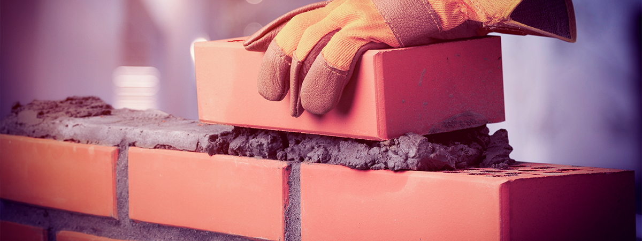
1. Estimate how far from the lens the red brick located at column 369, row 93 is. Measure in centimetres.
That's 51.3 centimetres.
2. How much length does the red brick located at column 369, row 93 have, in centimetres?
around 24.0 centimetres
